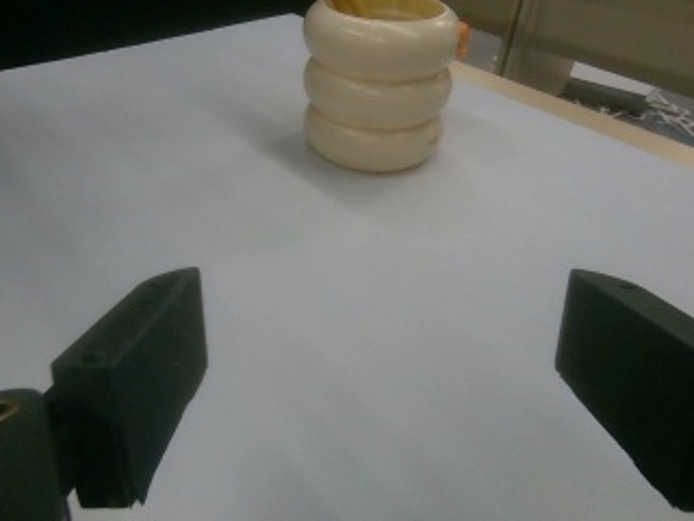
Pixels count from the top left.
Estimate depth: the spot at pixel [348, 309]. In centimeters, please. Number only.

24.2

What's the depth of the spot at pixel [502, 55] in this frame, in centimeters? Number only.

166.3

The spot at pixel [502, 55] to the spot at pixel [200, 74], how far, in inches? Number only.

59.1

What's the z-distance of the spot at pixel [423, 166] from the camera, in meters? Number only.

0.348

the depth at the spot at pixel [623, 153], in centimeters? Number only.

38.7

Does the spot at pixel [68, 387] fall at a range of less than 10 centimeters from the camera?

Yes

